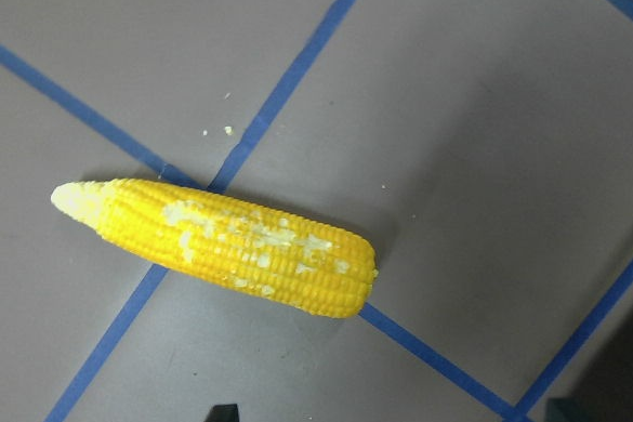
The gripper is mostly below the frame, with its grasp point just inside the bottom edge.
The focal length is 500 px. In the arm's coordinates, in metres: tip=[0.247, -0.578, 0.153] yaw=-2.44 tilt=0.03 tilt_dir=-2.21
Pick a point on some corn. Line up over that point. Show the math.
Corn: pixel (246, 247)
Going straight down, the gripper lands at: (364, 296)
Error right in the image ≈ -0.063 m
Error up in the image ≈ 0.040 m
Image right, in the arm's axes = (cos(yaw), sin(yaw)) = (cos(-2.44), sin(-2.44)) = (-0.764, -0.645)
Image up, in the arm's axes = (-sin(yaw), cos(yaw)) = (0.645, -0.764)
Move = error right × image right + error up × image up = -0.063 × (-0.764, -0.645) + 0.040 × (0.645, -0.764) = (0.074, 0.010) m
Goal = tip + move = (0.247, -0.578) + (0.074, 0.010) = (0.321, -0.568) m
Distance to move = √(0.074² + 0.010²) = 0.075 m
Lined up before moving (within 0.02 m)? 0.075 ≥ 0.02, so no
